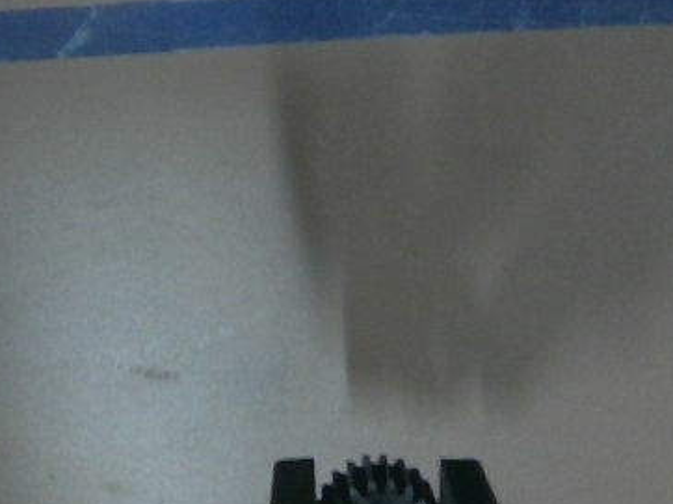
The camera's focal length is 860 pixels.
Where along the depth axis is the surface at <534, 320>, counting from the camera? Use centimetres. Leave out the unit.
18.2
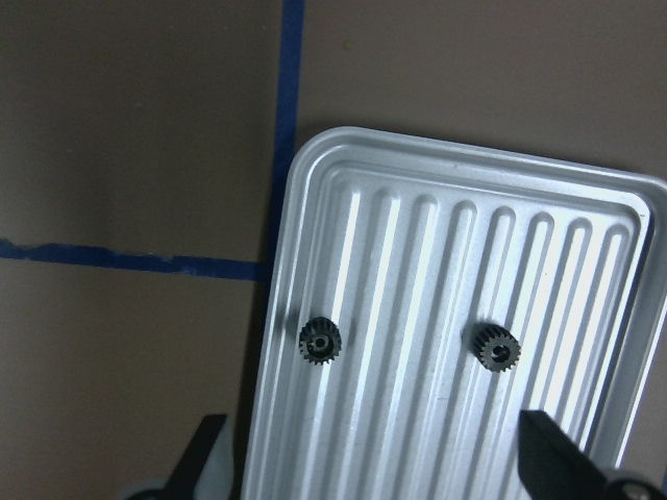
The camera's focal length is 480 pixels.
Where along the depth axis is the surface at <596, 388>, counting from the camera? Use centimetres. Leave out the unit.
26.3
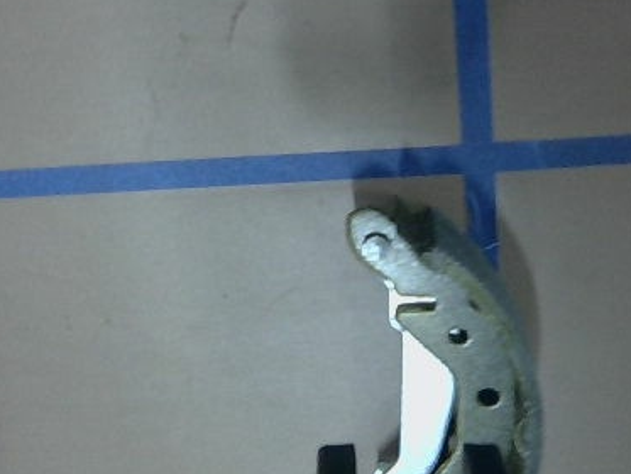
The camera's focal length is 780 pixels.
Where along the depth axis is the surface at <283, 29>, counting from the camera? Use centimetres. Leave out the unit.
23.5
